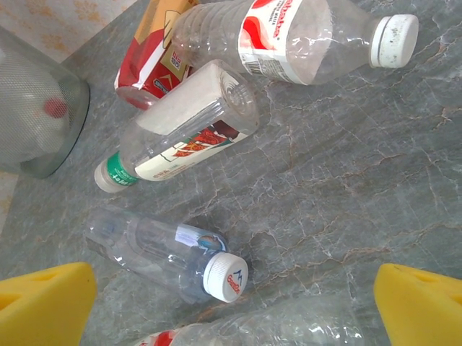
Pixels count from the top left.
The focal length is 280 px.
1. Poking the white-capped bottle located at (296, 41) so it drifts toward the white cap located at (397, 32): right or left side, as the camera sees it?
Options: right | left
left
2. Is the white cap located at (397, 32) lost if only the left half of the frame is kept?
Options: yes | no
yes
